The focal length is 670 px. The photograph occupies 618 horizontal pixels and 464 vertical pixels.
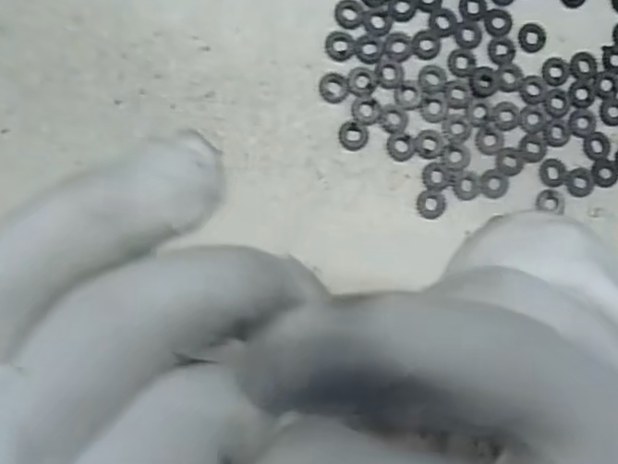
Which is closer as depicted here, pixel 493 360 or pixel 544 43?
pixel 493 360

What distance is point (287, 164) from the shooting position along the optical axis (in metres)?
0.239

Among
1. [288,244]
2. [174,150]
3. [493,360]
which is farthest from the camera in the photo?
[288,244]

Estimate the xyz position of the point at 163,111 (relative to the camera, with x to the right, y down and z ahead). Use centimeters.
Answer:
(-4.8, -4.1, 24.2)

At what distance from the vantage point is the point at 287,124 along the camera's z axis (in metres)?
0.241

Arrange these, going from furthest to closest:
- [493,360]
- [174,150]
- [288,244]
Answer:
[288,244] > [174,150] > [493,360]

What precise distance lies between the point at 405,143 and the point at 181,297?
135 mm

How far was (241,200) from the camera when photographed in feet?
0.774

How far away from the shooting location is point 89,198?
132 millimetres

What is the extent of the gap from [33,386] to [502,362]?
77mm

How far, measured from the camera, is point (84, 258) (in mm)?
129

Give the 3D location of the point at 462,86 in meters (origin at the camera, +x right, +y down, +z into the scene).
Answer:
(0.056, -0.053, 0.239)

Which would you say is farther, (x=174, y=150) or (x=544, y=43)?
(x=544, y=43)

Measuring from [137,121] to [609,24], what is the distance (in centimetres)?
17.3

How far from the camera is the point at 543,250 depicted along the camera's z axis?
0.459 ft

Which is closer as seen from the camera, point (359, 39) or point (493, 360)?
point (493, 360)

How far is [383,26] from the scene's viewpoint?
0.240 metres

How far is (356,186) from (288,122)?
32mm

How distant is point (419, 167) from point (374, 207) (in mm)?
22

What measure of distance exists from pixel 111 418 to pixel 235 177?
0.130 meters

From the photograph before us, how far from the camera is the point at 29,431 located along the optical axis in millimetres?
114

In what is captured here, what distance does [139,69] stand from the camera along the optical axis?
24.2 cm

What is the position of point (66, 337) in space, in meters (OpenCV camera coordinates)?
(-0.041, 0.018, 0.122)
